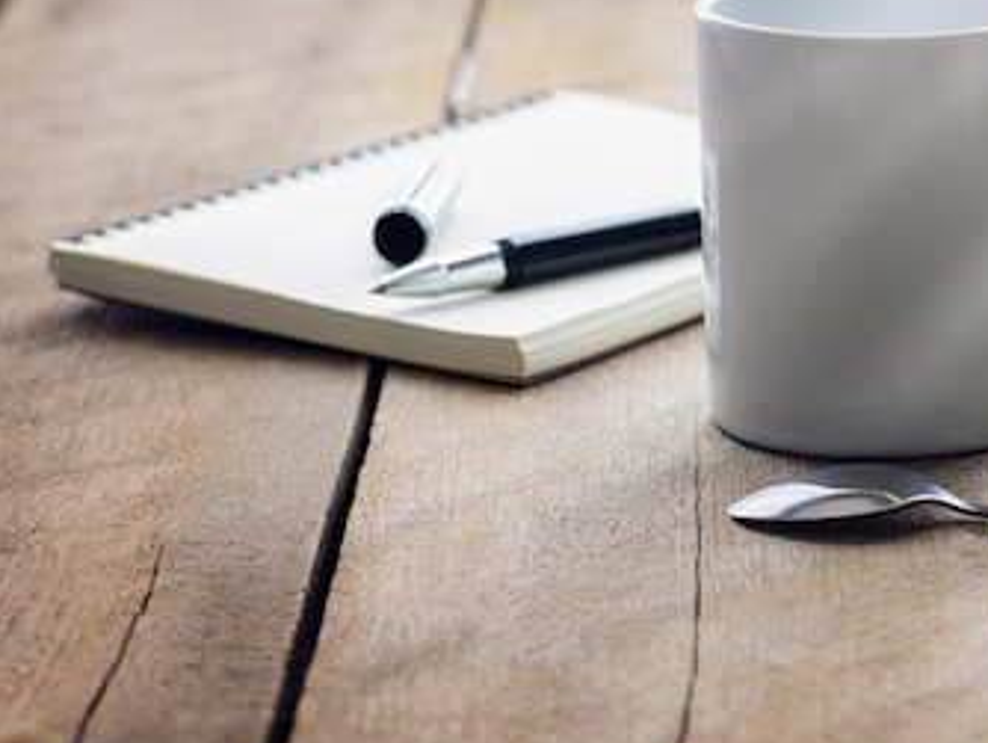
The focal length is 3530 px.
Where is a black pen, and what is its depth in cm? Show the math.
Pixel: (548, 256)
Edge pixels: (371, 288), (696, 226)
Span in pixels = √((696 - 371)² + (288 - 226)²) = 331 px
Physical span ≈ 7.9 cm
Depth = focal length · physical span / span in pixels = 3530 · 7.9 / 331 = 84.3 cm
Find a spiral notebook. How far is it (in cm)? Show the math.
Pixel: (335, 253)
Edge pixels: (57, 282), (696, 199)
Span in pixels = √((696 - 57)² + (282 - 199)²) = 644 px
Physical span ≈ 15.6 cm
Depth = focal length · physical span / span in pixels = 3530 · 15.6 / 644 = 85.5 cm
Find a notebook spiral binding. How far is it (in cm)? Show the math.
Pixel: (315, 167)
Edge pixels: (66, 238), (551, 90)
Span in pixels = √((551 - 66)² + (238 - 90)²) = 507 px
Physical span ≈ 13.3 cm
Depth = focal length · physical span / span in pixels = 3530 · 13.3 / 507 = 92.6 cm
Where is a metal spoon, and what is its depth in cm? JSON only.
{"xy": [921, 489], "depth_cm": 72.8}
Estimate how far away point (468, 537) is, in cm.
72.4
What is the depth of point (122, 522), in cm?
73.6
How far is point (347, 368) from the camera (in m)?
0.813
